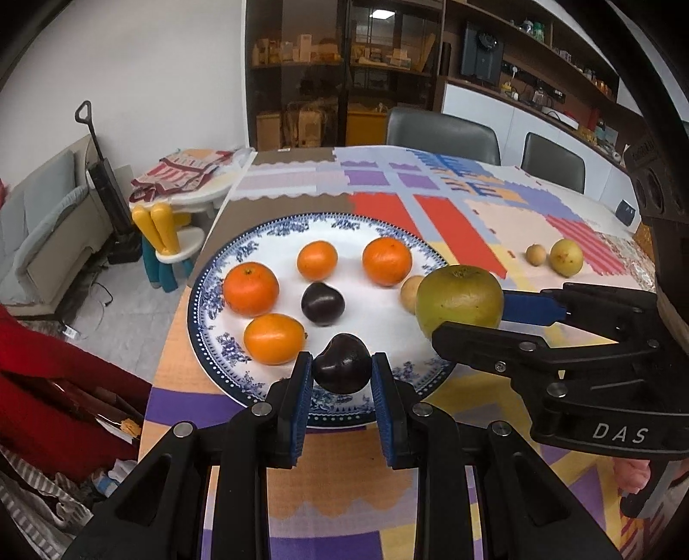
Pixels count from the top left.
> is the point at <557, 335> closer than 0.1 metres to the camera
nope
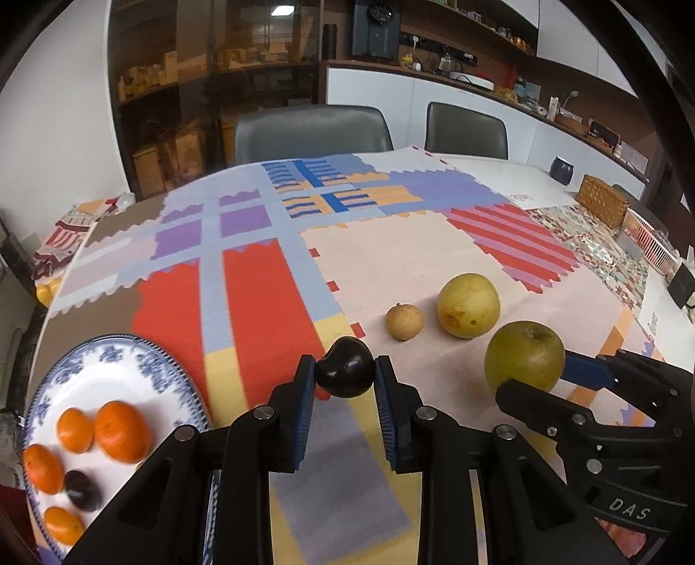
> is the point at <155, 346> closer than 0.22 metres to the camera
yep
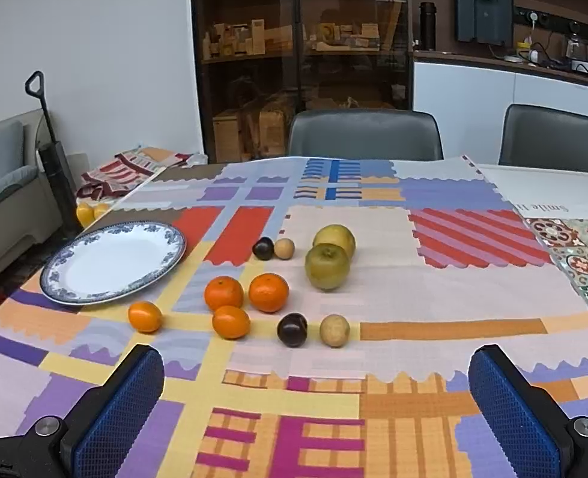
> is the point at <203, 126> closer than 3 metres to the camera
yep
